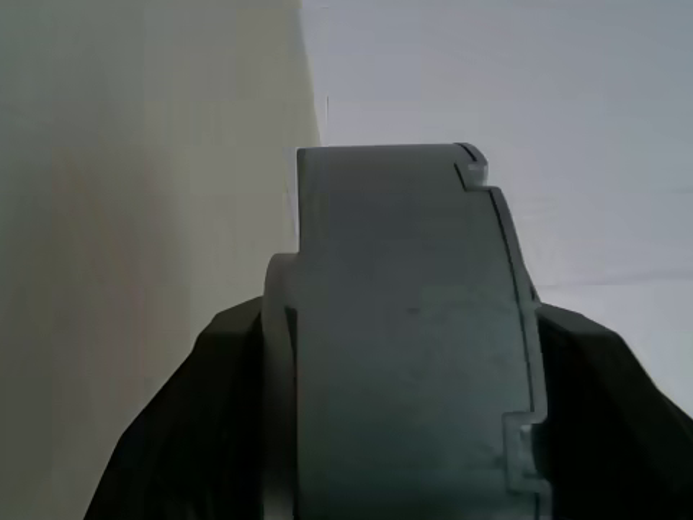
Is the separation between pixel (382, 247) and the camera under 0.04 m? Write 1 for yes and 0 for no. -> 0
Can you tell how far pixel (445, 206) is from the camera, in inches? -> The depth is 3.3 in.
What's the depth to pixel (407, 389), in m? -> Around 0.067 m.
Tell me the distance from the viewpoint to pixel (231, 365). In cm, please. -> Somewhere near 7.0 cm.
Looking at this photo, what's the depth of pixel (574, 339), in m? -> It's roughly 0.073 m from the lens.
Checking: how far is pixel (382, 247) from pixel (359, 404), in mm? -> Around 22 mm, point to point.
